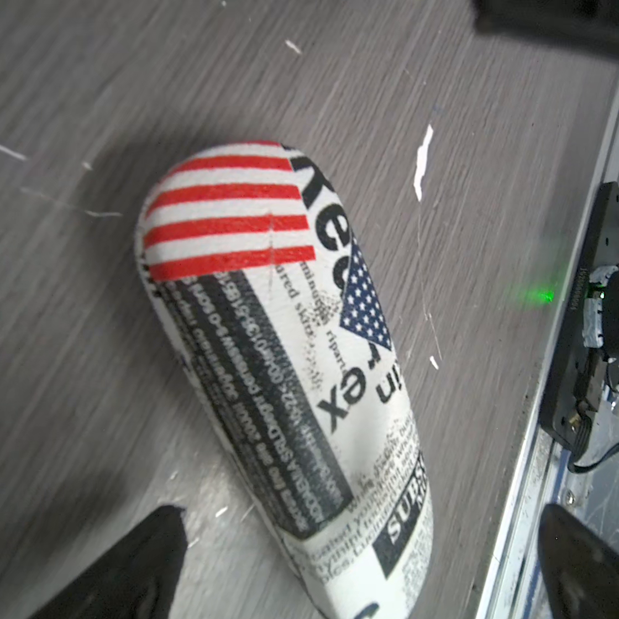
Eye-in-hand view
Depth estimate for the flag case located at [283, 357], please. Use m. ~0.089 m.
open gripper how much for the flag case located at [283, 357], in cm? ~5.6 cm.
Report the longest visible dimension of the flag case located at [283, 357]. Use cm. ~14.2 cm.
